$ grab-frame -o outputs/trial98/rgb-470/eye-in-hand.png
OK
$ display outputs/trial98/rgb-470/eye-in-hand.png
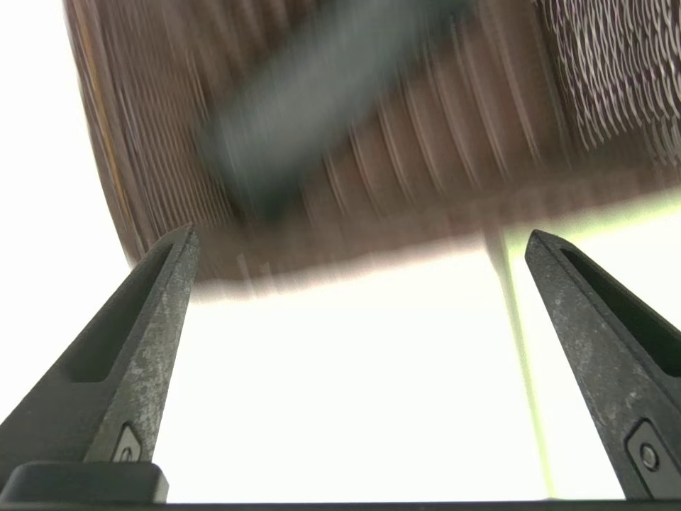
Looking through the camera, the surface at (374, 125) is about 299 mm away.
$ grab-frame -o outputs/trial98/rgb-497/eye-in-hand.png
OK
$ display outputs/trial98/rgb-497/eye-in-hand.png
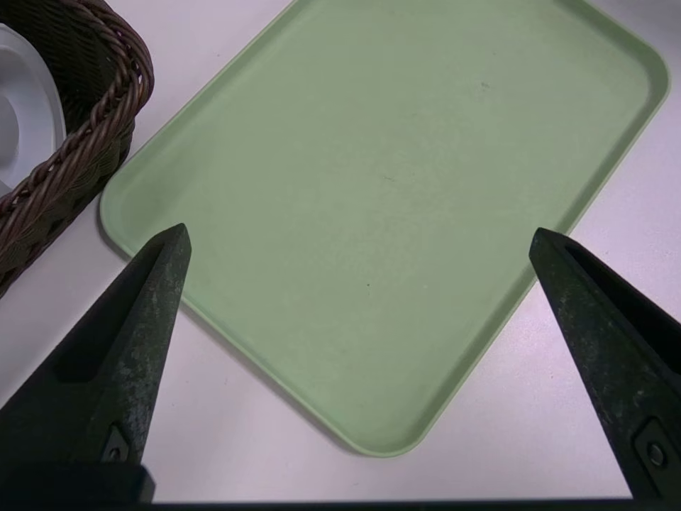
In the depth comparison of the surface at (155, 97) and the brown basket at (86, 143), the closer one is the brown basket at (86, 143).
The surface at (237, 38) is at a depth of 357 mm.
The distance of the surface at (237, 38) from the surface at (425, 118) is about 160 mm.
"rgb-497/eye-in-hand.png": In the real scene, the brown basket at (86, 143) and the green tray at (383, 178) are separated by 194 mm, point to point.
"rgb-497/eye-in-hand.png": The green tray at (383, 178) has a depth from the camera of 336 mm.
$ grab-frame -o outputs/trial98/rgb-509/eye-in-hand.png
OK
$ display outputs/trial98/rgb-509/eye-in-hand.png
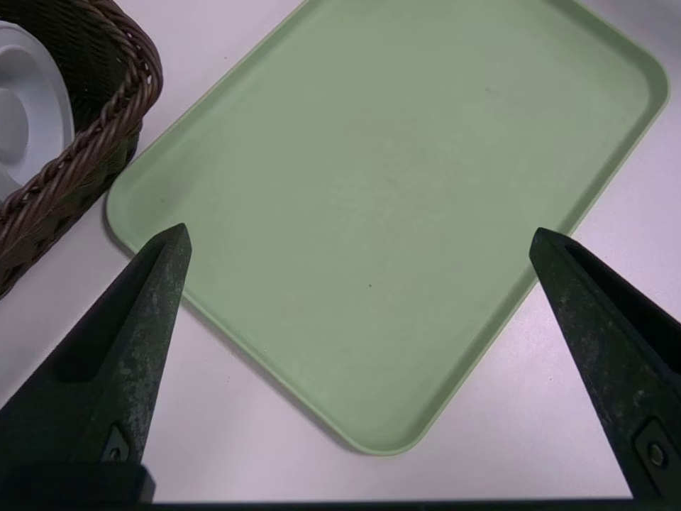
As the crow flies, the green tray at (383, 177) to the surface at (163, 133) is 165 mm.
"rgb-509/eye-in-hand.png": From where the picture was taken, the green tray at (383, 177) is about 341 mm away.
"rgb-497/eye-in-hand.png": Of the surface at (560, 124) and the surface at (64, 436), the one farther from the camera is the surface at (560, 124).
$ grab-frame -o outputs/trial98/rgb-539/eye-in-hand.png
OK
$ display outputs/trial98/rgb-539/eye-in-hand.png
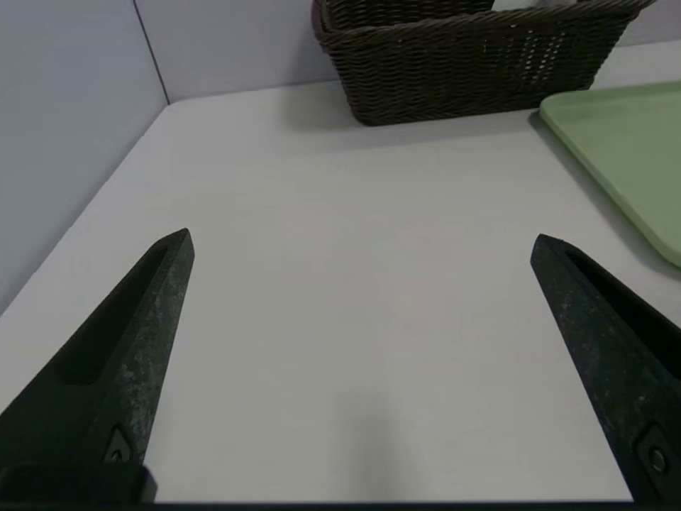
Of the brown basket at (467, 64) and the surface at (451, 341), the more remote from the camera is the brown basket at (467, 64).
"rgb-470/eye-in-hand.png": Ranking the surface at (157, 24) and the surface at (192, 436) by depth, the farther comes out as the surface at (192, 436).
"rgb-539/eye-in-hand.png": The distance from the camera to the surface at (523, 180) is 357 mm.
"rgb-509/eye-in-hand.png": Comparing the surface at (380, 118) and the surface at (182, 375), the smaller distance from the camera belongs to the surface at (182, 375).
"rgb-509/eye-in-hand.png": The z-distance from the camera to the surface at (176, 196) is 326 mm.
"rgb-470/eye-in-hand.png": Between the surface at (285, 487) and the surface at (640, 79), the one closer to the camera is the surface at (640, 79).
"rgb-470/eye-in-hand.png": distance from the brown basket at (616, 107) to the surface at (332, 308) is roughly 207 mm
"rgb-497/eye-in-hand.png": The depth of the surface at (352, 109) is 347 mm.
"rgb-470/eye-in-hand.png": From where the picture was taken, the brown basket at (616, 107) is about 266 mm away.
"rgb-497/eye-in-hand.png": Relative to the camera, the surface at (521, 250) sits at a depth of 331 mm.
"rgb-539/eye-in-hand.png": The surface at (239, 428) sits 215 mm from the camera.
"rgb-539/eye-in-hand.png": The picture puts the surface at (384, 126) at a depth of 466 mm.
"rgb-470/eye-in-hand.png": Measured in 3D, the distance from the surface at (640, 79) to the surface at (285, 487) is 321 mm.
